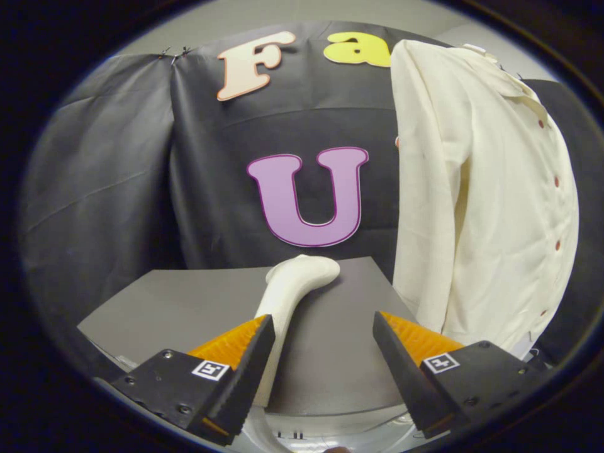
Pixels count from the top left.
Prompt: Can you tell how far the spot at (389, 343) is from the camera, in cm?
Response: 9.7 centimetres

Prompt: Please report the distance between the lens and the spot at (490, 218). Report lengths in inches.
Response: 4.5 inches

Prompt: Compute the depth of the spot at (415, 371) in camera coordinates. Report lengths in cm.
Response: 5.8 centimetres

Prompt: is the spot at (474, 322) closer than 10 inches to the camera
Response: yes

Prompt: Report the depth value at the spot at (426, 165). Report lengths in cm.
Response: 16.6 centimetres

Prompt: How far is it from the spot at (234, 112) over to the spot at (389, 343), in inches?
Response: 25.1 inches

